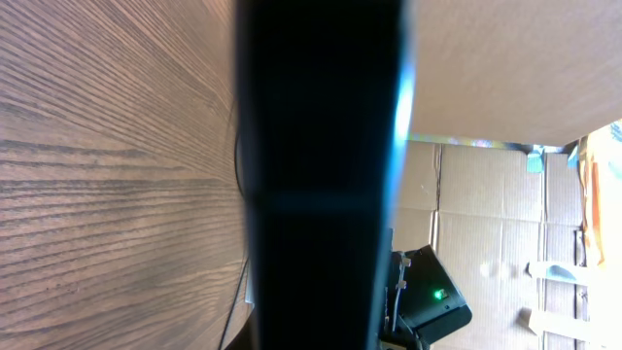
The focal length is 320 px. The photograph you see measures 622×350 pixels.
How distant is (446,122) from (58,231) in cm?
84.0

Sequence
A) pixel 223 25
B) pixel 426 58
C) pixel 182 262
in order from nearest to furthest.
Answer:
pixel 182 262 → pixel 223 25 → pixel 426 58

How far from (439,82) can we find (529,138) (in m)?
0.43

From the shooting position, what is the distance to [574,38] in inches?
18.06

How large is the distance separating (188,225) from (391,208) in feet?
2.40

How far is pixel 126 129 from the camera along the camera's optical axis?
0.25 meters

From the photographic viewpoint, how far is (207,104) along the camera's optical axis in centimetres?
37.5

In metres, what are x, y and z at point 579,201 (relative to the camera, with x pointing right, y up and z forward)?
(0.779, -0.076, 0.908)

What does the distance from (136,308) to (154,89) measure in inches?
7.64

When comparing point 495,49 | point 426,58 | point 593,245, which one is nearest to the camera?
point 495,49

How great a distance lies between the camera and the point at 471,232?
0.94 meters

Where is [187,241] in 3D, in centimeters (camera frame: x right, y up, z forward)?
(-14.1, -7.5, 35.7)

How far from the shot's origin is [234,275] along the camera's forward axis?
20.44 inches

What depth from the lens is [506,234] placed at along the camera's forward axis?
0.92 metres

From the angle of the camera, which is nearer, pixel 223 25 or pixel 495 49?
pixel 223 25

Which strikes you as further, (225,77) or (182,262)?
(225,77)

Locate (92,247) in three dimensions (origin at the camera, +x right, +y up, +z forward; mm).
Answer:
(-156, -51, 223)

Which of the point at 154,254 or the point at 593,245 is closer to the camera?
the point at 154,254

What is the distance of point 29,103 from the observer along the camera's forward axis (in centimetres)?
17.2

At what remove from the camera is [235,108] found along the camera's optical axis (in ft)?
1.51

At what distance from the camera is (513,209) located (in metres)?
0.93

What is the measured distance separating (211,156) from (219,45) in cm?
13.8

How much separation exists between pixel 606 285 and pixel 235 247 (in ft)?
3.35
